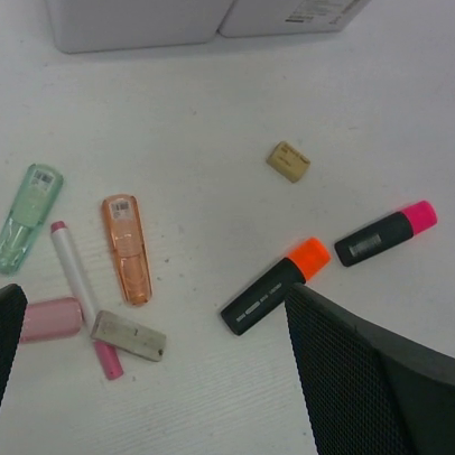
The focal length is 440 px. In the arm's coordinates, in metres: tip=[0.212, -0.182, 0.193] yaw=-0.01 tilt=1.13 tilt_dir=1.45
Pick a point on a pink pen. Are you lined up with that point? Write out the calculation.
Pink pen: at (77, 286)
Going straight down, the gripper lands at: (106, 342)
Gap right in the picture ≈ -0.021 m
Gap up in the picture ≈ 0.041 m
Picture right, in the arm's axes = (cos(yaw), sin(yaw)) = (cos(-0.01), sin(-0.01)) = (1.000, -0.010)
Picture up, in the arm's axes = (-sin(yaw), cos(yaw)) = (0.010, 1.000)
Move = gap right * picture right + gap up * picture up = -0.021 * (1.000, -0.010) + 0.041 * (0.010, 1.000) = (-0.021, 0.041) m
Target = tip + move = (0.212, -0.182) + (-0.021, 0.041) = (0.191, -0.141) m
Distance to move = sqrt((-0.021)^2 + 0.041^2) = 0.046 m
Lined up (within 0.02 m)? 0.046 >= 0.02, so no
